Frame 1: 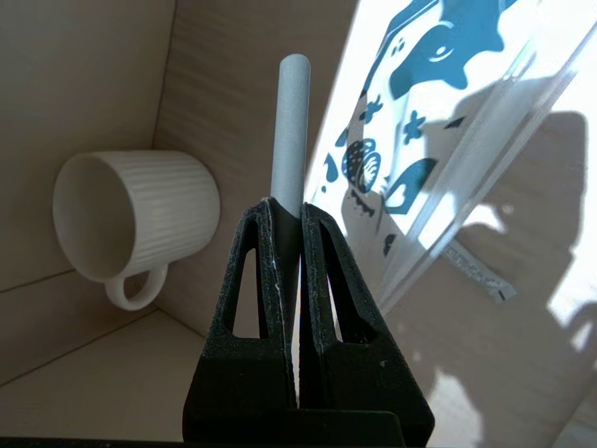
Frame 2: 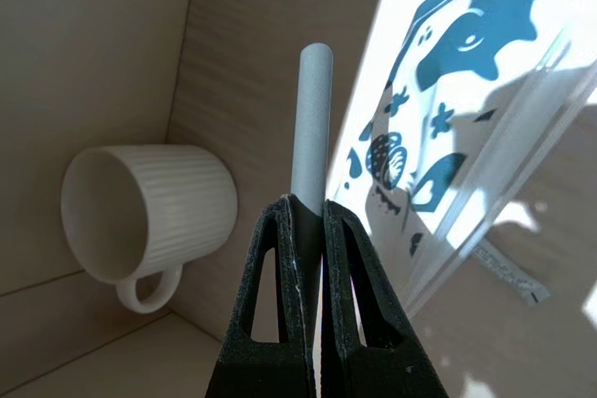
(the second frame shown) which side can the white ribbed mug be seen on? left
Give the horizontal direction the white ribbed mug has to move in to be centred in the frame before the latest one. right
